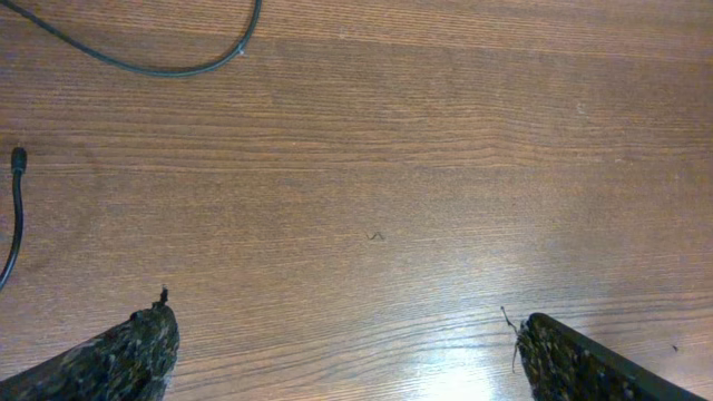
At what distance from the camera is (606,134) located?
355mm

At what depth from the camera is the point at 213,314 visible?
0.882ft

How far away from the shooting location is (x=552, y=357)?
0.09 metres

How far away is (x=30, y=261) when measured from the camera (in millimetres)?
242

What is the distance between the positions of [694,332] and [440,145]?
1.144 ft

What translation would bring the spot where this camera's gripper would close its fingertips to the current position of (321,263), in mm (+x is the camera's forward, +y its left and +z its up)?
(193, 28, -16)

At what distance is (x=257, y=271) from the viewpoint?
0.28 m

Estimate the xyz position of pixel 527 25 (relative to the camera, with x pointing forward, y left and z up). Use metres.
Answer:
(0.334, -0.158, 0.164)

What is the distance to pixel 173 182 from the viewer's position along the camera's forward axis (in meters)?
0.26

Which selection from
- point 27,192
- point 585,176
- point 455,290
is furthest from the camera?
point 585,176

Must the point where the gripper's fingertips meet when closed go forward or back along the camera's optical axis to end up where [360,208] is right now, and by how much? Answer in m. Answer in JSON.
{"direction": "forward", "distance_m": 0.201}

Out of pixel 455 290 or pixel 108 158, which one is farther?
pixel 455 290

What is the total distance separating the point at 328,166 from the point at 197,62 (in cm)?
12.3

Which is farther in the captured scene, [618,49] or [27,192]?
[618,49]

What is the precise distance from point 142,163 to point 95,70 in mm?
71

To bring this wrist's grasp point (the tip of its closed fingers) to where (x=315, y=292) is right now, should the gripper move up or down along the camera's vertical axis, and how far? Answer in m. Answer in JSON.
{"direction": "down", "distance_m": 0.038}

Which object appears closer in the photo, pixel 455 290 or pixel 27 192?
pixel 27 192

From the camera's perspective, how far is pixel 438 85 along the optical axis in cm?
31.3

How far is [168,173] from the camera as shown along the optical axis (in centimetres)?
26.2

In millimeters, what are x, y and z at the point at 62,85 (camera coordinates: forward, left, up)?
(247, 203, 80)

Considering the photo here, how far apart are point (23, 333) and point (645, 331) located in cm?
53.5

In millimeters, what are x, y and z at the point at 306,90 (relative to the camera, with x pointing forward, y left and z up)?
(286, 40, 87)

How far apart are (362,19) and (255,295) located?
9.36 inches

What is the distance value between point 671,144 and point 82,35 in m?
0.54

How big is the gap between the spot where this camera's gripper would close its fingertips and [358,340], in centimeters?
21.5

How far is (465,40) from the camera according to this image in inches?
12.56

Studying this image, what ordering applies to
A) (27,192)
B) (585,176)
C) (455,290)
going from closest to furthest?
(27,192), (455,290), (585,176)
